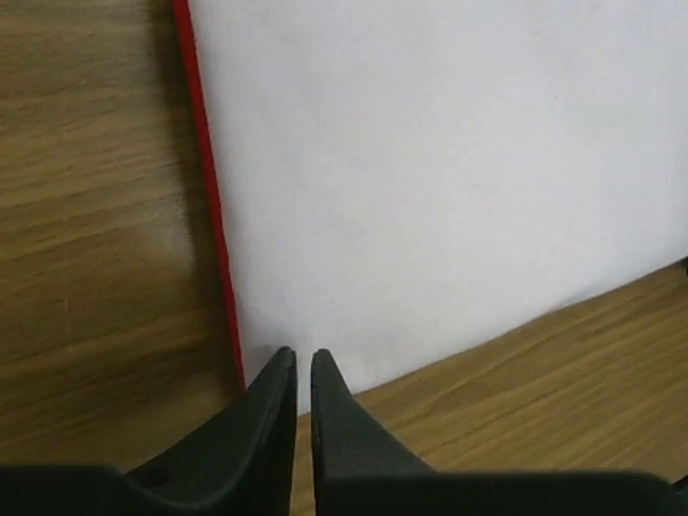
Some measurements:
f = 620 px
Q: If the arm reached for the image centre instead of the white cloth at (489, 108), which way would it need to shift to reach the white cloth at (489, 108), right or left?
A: Right
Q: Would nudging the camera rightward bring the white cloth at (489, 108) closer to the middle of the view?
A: Yes
